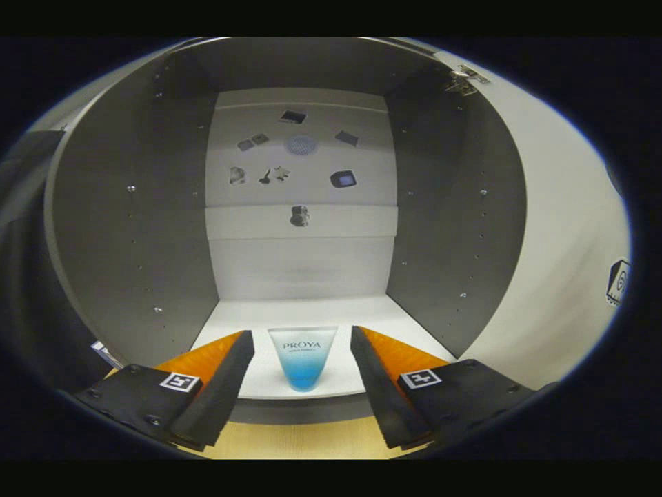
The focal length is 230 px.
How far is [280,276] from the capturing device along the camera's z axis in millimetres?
445

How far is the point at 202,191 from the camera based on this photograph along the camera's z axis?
14.15 inches

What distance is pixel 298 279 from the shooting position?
0.454 meters

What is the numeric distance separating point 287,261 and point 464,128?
408 millimetres

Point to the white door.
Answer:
(558, 227)

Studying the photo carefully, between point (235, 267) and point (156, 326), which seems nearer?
point (156, 326)

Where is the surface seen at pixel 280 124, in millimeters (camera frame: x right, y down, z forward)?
(-90, -281, 374)

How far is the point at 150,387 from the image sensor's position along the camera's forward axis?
49mm

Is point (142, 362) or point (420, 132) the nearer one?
point (142, 362)

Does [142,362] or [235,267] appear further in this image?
[235,267]

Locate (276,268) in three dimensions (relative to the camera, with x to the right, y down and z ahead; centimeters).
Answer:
(-10.9, 4.5, 43.9)

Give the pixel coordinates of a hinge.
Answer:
(465, 79)

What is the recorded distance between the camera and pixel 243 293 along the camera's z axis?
43.8 centimetres

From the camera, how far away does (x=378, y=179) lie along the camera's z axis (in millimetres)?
432

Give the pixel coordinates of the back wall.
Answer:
(299,165)

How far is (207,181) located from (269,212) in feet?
0.472

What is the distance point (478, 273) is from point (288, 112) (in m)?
0.451

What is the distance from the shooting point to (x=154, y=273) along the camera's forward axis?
0.680 ft

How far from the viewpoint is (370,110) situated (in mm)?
395

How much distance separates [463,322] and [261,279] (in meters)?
0.374
